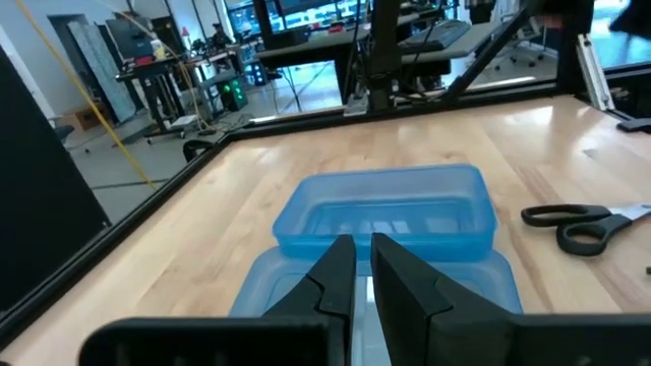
> my fingertips and the box at (x=392, y=212): how far apart (inches)?
11.8 inches
